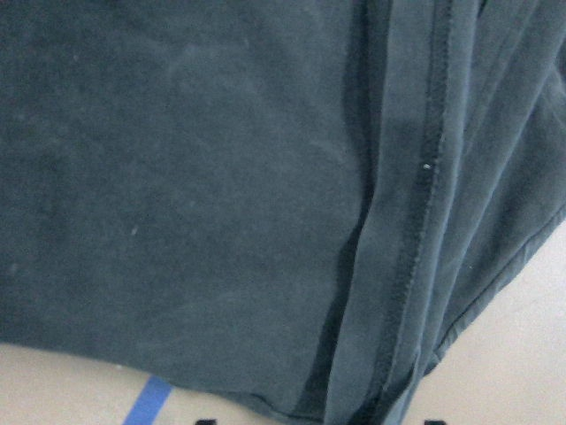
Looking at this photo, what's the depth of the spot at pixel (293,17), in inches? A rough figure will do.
5 in

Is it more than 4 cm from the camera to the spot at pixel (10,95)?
yep

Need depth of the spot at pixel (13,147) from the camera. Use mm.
113 mm

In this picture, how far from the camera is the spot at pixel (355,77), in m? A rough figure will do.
0.15 m

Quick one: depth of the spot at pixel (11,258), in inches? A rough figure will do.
5 in

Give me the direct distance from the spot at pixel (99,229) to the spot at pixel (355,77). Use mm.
103 mm

